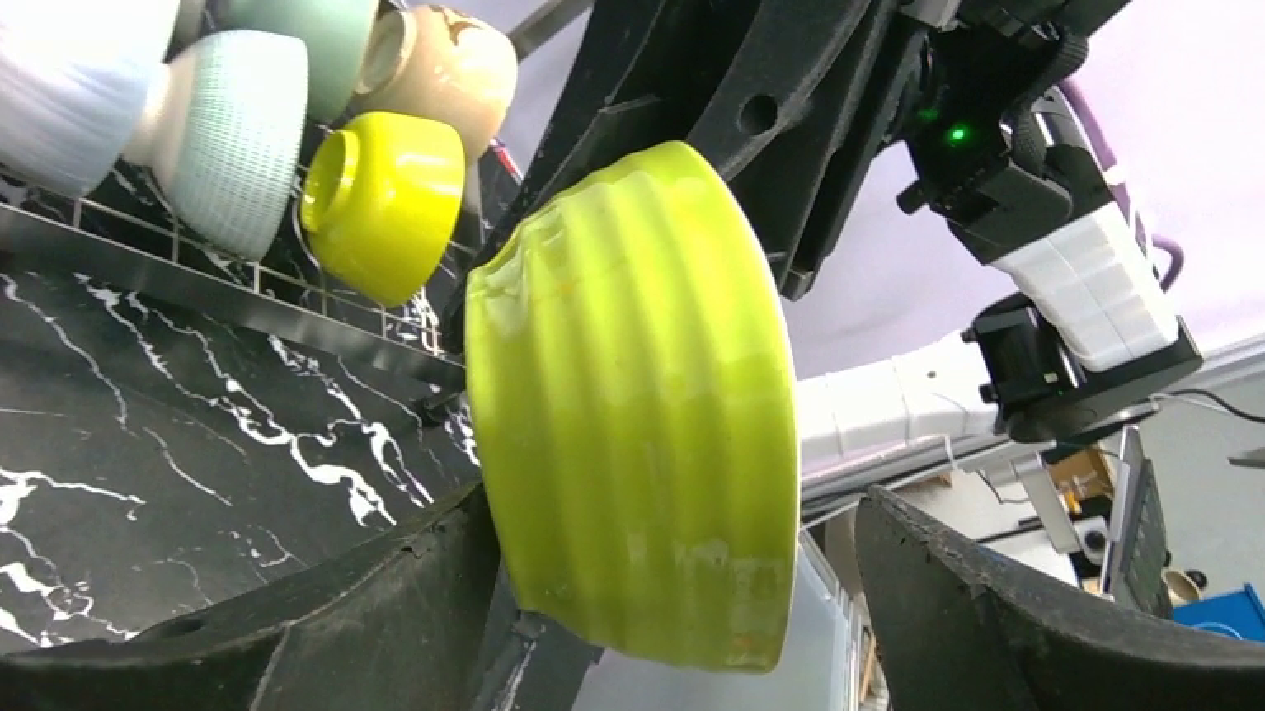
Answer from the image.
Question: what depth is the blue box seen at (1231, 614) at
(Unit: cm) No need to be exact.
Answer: 218

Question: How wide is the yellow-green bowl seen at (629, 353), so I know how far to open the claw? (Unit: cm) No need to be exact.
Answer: 5

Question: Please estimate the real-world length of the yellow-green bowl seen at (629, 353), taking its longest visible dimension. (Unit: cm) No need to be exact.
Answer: 9

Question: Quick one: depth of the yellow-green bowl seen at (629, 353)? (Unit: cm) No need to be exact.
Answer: 11

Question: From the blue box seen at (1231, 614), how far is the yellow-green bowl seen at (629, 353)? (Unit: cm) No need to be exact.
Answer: 275

